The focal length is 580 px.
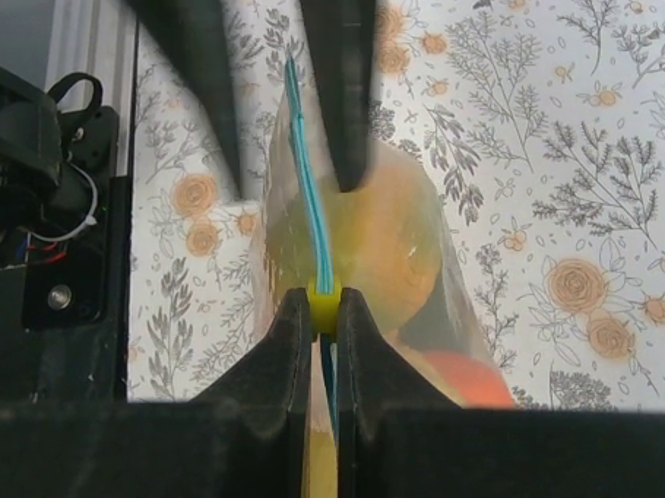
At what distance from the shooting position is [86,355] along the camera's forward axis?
44.9 centimetres

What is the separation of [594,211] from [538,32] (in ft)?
0.541

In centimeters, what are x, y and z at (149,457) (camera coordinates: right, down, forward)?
(-1.0, 1.2, 3.2)

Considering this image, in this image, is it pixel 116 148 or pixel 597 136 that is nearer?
pixel 597 136

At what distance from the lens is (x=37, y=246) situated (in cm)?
47.7

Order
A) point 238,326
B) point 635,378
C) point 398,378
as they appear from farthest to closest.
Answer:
point 238,326, point 635,378, point 398,378

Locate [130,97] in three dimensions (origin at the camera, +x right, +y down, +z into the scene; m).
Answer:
(-0.186, -0.140, 0.523)

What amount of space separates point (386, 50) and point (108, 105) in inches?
10.00

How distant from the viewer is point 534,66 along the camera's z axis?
46.5 cm

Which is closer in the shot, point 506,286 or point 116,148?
point 506,286

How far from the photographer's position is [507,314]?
405mm

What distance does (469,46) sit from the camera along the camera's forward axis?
48.1 centimetres

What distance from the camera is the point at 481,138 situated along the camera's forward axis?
17.79 inches

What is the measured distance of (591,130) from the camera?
43.9 cm

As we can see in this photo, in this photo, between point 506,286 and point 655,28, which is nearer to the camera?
point 506,286

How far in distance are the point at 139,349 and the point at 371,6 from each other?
383mm

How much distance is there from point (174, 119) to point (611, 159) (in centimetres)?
36.2

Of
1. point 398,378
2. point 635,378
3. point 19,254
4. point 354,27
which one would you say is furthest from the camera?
point 19,254

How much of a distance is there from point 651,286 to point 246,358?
381mm

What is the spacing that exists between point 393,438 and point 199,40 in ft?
0.302

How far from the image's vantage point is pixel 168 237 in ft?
1.534

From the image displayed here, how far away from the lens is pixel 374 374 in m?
0.090

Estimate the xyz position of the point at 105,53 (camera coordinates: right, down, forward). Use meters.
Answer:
(-0.219, -0.189, 0.546)
